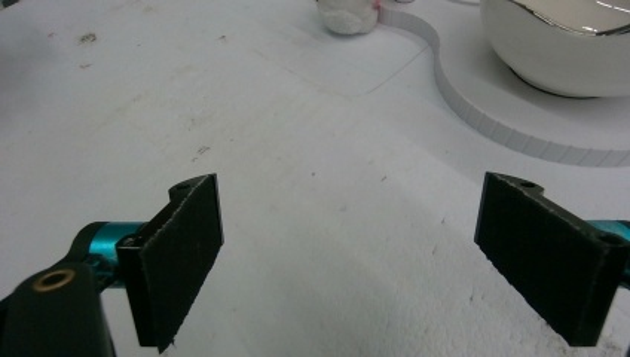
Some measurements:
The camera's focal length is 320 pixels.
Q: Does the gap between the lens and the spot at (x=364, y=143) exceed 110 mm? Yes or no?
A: Yes.
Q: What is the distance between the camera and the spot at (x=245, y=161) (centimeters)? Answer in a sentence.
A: Relative to the camera, the spot at (x=245, y=161) sits at a depth of 21.8 cm.
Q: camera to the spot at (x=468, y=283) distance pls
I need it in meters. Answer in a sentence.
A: From where the picture was taken, the spot at (x=468, y=283) is about 0.157 m away.
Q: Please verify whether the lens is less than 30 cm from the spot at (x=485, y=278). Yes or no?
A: Yes.
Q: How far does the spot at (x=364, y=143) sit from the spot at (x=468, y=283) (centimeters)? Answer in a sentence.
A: The vector from the spot at (x=468, y=283) to the spot at (x=364, y=143) has a length of 10.4 cm.
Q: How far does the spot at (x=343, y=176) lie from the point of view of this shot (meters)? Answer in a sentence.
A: Seen from the camera, the spot at (x=343, y=176) lies at a depth of 0.203 m.
